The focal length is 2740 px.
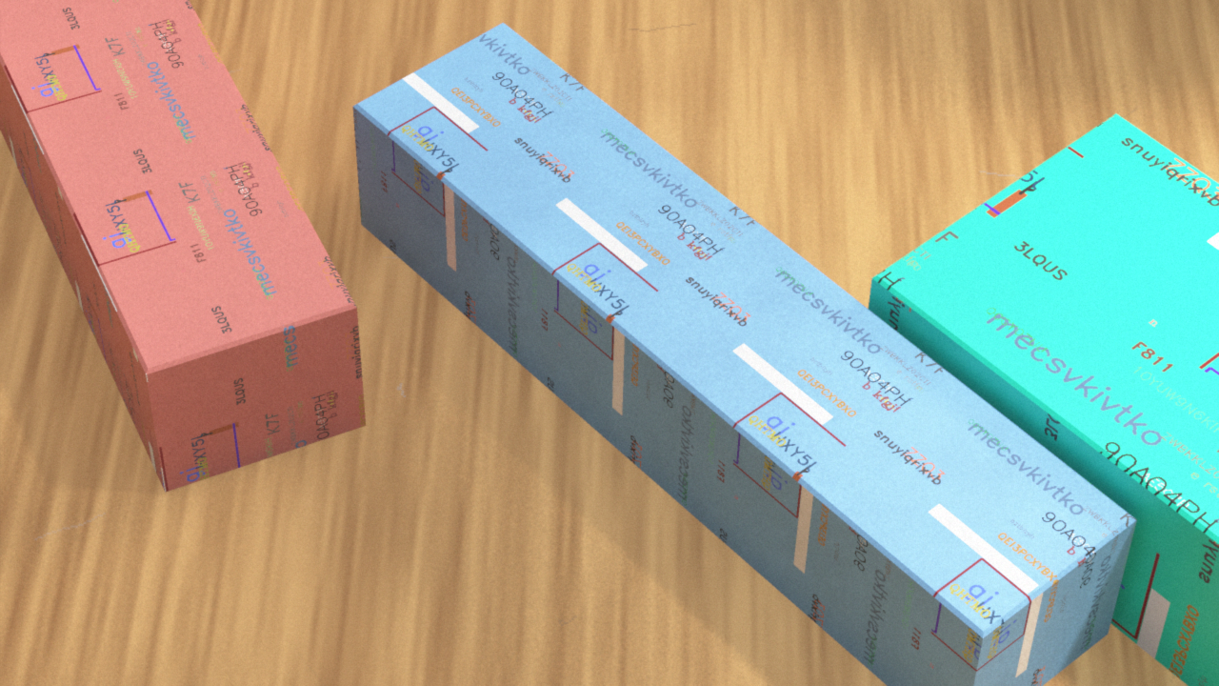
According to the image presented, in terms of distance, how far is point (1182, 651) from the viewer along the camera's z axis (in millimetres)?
564

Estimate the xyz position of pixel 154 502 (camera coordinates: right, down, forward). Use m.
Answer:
(-0.099, 0.035, 0.598)

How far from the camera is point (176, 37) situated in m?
0.640

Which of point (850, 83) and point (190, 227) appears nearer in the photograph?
point (190, 227)

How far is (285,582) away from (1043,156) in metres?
0.221

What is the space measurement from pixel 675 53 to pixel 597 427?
129 mm

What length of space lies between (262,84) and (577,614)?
0.183 meters

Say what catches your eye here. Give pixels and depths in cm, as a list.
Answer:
- box (739, 375): 57.2 cm

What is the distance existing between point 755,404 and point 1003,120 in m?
0.152

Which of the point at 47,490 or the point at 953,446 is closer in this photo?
the point at 953,446

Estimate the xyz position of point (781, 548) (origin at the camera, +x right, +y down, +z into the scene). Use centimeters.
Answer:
(3.6, 4.3, 57.3)

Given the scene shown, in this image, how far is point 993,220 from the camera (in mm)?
595

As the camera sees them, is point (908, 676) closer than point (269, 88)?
Yes

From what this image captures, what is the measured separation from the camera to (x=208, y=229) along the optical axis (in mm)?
598

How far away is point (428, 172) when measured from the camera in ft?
2.015

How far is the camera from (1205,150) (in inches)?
26.73

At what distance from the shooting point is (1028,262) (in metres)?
0.586

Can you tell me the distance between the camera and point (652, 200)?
1.991 feet
